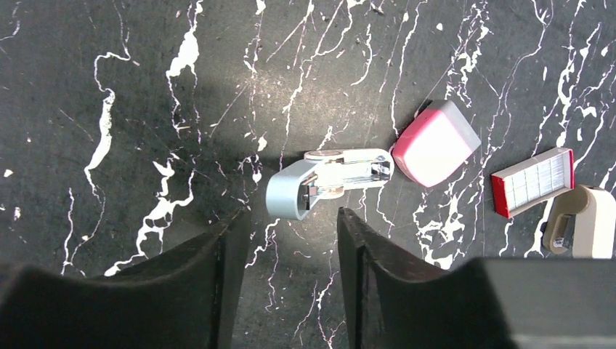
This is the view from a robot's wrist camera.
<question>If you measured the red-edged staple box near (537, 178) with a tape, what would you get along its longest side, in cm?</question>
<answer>7.2</answer>
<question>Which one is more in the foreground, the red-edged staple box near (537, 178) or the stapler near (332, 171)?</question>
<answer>stapler</answer>
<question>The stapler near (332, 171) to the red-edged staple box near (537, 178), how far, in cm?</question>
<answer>18.6</answer>
